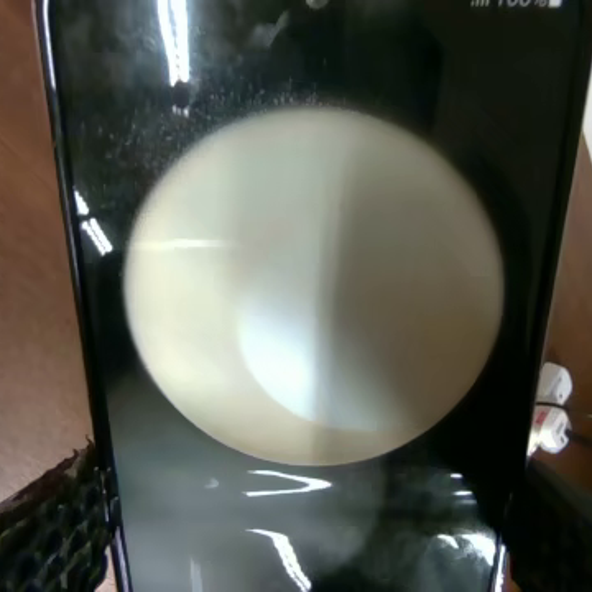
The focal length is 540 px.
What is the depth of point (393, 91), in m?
0.079
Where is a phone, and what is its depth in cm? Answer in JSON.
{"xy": [459, 74], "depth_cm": 7.9}
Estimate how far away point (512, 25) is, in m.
0.078
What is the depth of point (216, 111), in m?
0.080
